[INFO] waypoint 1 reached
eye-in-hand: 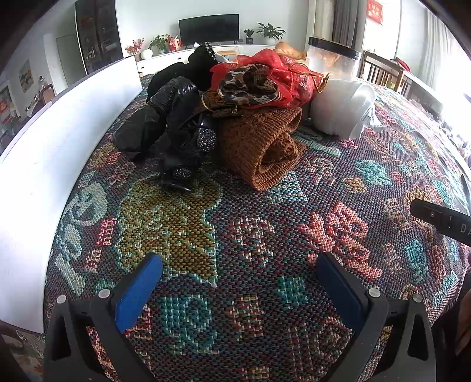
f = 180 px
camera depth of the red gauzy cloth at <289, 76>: 97 mm.
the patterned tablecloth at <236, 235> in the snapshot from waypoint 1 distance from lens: 125 mm.
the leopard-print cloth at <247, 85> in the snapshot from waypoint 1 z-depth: 94 mm.
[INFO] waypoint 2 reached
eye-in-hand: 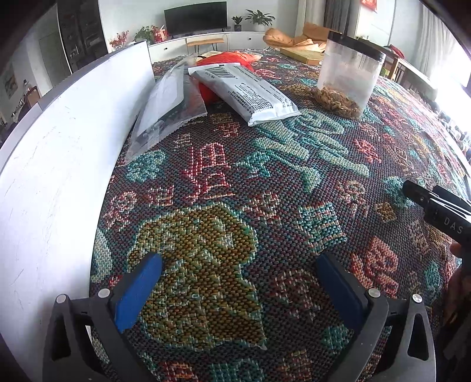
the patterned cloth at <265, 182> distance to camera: 145 mm.
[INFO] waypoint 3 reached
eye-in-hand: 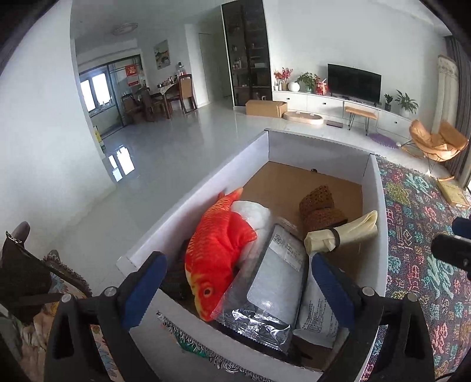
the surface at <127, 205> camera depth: 1356 mm.
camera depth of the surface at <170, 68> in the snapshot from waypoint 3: 3314 mm.
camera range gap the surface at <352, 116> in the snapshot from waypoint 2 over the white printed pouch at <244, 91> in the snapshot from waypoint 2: 40 mm.
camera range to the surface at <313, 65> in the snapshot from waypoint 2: 362 mm.
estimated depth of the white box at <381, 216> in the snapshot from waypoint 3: 216 mm.
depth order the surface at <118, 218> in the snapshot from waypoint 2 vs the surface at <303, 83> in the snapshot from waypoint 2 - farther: The surface at <303, 83> in the snapshot from waypoint 2.
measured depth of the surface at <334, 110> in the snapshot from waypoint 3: 2269 mm.
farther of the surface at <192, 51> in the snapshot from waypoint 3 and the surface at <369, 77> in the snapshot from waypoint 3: The surface at <192, 51> in the snapshot from waypoint 3.
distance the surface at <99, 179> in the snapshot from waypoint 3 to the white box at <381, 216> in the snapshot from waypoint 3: 1842 mm.
